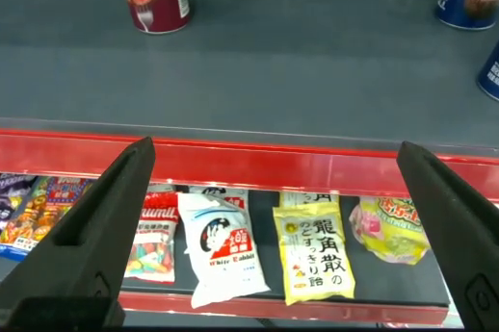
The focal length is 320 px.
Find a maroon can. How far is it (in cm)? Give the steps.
Pixel: (157, 3)
Edge pixels: (129, 9), (189, 9)
Apparent size = 189 − 129 = 60 px
True size ≈ 5.7 cm
Depth = focal length × true size / apparent size = 320 × 5.7 / 60 = 30.4 cm
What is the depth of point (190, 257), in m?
0.515
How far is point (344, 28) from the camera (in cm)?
31.5
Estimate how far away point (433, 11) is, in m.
0.344
